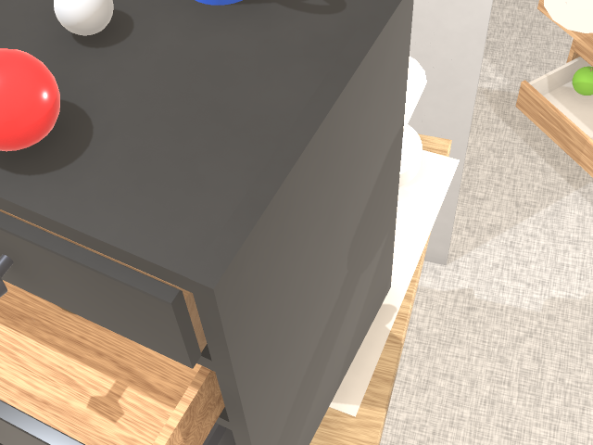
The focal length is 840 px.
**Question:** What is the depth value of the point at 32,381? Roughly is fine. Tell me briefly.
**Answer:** Maybe 70 cm.

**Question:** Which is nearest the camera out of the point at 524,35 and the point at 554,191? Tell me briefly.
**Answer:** The point at 554,191 sits closer.

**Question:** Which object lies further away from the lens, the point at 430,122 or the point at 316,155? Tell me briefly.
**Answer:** The farther one is the point at 430,122.

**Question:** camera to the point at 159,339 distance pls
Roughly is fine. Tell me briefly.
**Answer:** About 57 cm.

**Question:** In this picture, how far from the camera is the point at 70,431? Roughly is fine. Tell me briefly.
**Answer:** It's roughly 60 cm from the lens.

